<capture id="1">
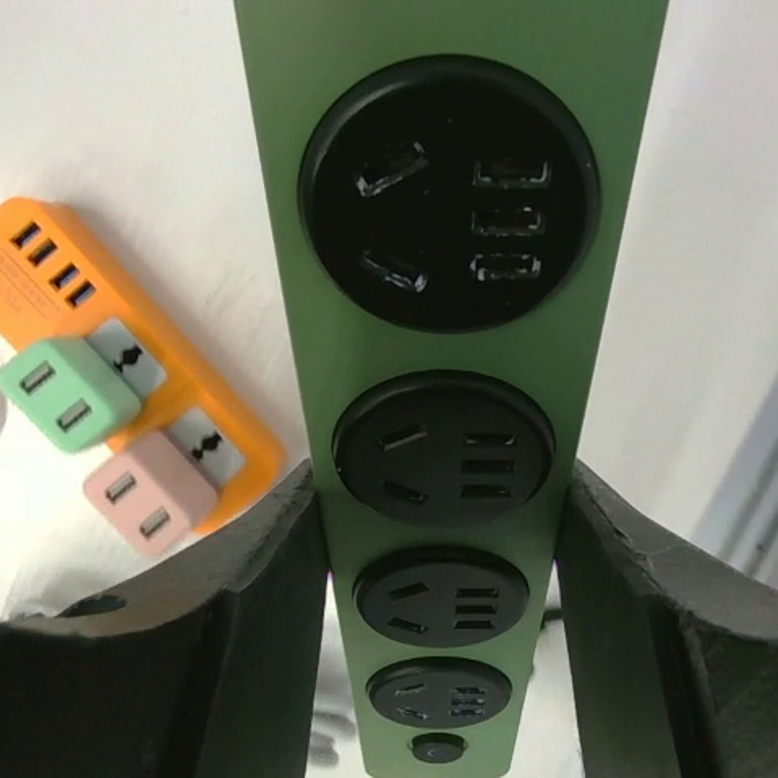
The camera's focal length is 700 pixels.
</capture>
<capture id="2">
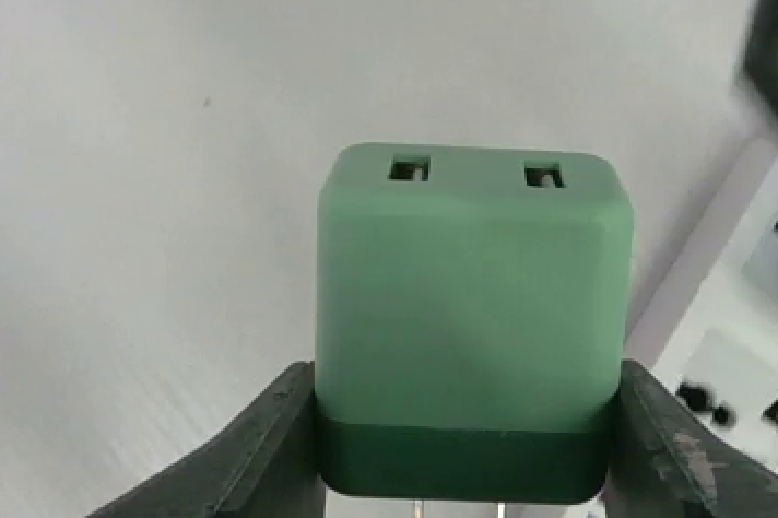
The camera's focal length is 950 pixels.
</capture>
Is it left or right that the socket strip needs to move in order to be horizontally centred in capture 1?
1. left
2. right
2

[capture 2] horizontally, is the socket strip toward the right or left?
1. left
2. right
2

